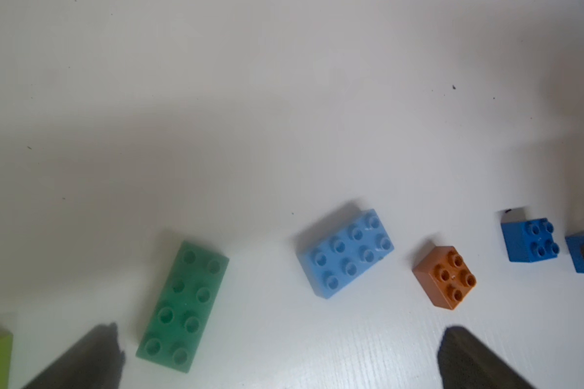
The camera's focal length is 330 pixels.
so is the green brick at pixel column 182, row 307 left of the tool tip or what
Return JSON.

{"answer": true}

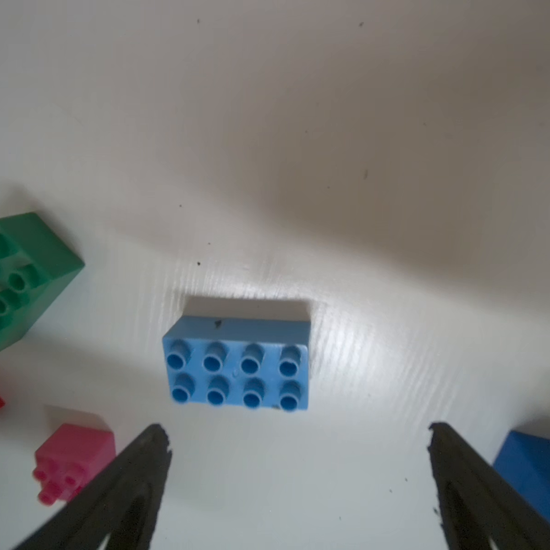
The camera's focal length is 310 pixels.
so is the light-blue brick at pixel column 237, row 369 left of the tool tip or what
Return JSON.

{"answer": true}

